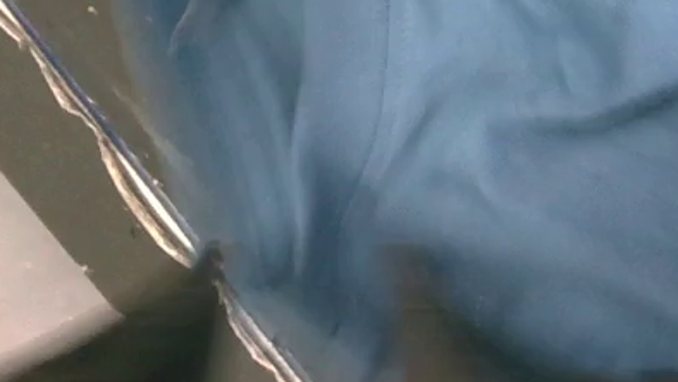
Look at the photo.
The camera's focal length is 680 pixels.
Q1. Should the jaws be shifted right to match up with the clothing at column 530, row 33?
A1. Yep

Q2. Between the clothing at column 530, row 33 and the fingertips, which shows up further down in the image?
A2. The fingertips

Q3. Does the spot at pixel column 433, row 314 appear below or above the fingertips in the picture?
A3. Below

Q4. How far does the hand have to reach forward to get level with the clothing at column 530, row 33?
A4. 5.1 centimeters

